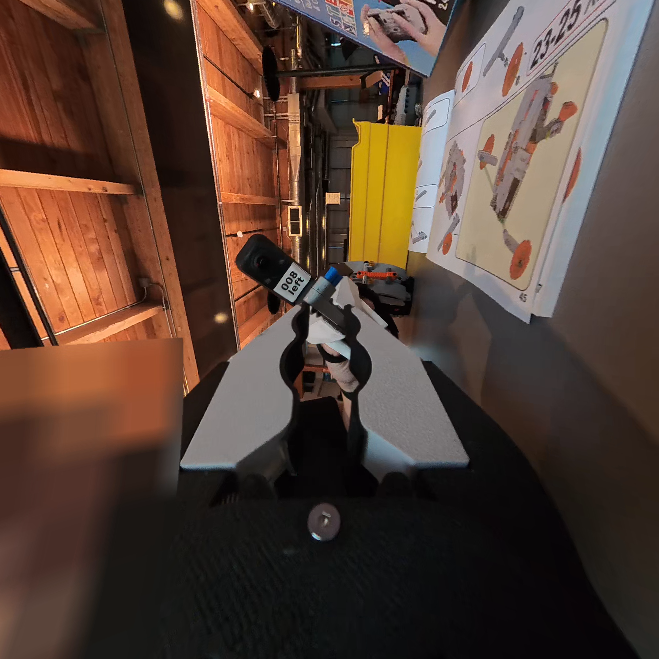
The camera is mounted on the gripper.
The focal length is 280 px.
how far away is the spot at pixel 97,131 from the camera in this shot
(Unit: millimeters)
2631 millimeters
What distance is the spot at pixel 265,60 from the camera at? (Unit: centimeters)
256.5 centimeters
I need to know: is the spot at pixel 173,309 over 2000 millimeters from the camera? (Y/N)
Y
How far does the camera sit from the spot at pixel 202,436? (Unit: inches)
2.8 inches
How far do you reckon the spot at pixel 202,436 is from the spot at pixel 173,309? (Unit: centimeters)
378.3 centimeters
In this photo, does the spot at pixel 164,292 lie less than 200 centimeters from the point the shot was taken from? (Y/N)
N
